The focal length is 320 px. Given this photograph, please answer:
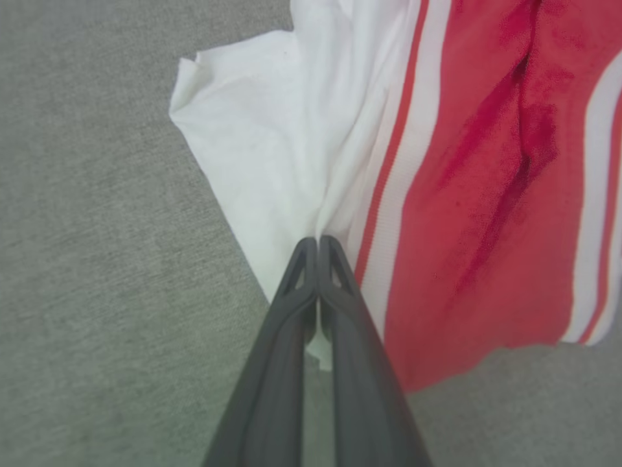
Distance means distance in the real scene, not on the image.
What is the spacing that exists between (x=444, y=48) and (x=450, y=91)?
0.019m

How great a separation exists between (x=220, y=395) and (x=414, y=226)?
0.288 ft

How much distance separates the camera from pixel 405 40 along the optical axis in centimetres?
11.9

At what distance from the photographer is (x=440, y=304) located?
104 millimetres

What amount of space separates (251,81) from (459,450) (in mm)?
156

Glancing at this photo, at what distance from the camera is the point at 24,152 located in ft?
0.444

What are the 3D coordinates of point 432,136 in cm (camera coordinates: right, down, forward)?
(4.4, -3.5, 11.1)

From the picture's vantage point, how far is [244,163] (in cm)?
12.0

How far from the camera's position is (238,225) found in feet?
0.385

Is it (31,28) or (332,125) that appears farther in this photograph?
(31,28)

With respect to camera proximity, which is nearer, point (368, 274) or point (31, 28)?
point (368, 274)

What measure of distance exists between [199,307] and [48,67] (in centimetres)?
13.6

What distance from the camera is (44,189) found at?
130 millimetres

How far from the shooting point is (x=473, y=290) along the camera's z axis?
0.103 m

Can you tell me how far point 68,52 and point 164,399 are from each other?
159mm

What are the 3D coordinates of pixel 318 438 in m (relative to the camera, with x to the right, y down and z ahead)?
(0.002, 0.068, 0.106)

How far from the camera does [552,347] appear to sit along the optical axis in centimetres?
10.5

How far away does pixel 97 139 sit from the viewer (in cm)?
13.2

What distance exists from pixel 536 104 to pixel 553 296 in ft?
0.224

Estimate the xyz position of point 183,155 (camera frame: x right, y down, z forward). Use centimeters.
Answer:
(-5.0, -3.1, 12.6)
